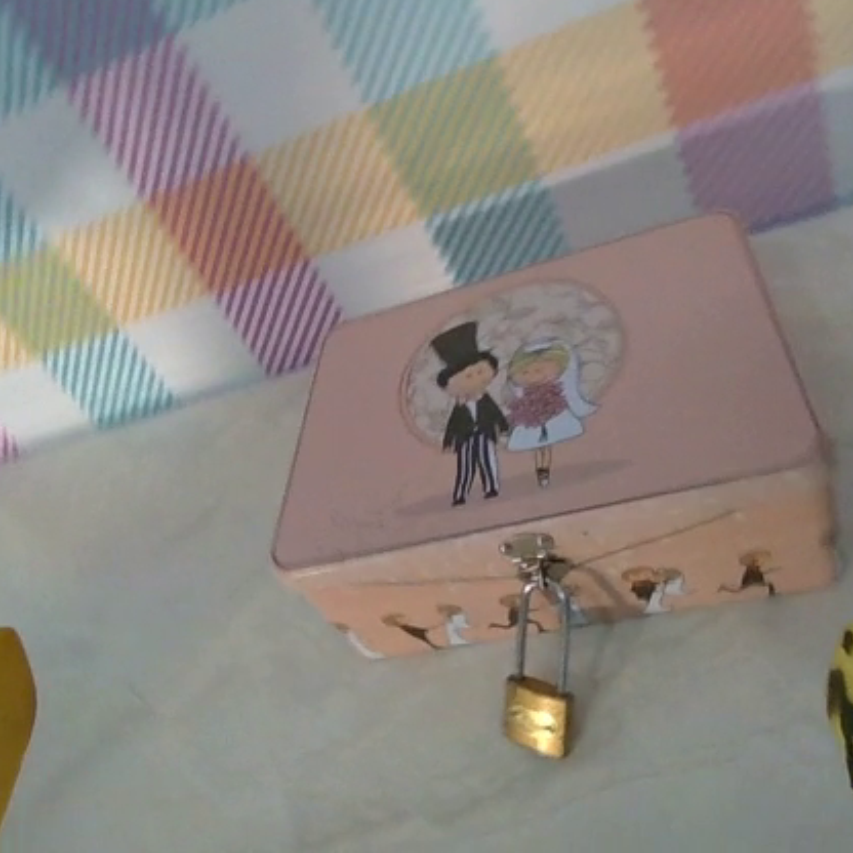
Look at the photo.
Q: Which side of the padlock do I put my fingers on to slide it farther from the gripper, right or left, in the camera view?
A: Left.
Q: Should an alarm that triggers when the padlock is right of the gripper in the camera view stay silent?
A: No.
Q: For the pink tin seen at column 599, row 400 to come late in a sideways sweep across the picture, which side should the sweep start on, right or left?
A: Left.
